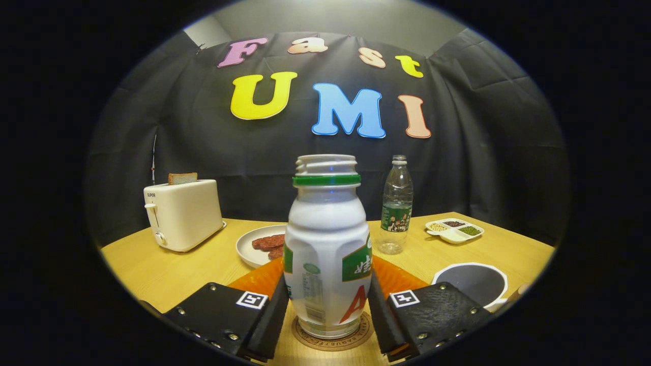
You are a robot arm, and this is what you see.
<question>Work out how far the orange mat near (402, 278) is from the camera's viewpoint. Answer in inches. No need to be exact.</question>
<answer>Its depth is about 3 in.</answer>
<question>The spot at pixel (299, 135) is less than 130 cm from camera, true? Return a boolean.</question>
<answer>True</answer>
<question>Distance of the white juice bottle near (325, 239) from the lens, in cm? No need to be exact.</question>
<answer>The camera is 8 cm from the white juice bottle near (325, 239).</answer>
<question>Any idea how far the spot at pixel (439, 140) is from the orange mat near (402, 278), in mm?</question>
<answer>They're about 882 mm apart.</answer>
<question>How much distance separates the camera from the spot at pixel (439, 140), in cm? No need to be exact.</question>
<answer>Maybe 70 cm.</answer>
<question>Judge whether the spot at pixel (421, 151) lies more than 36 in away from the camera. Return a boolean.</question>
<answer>False</answer>
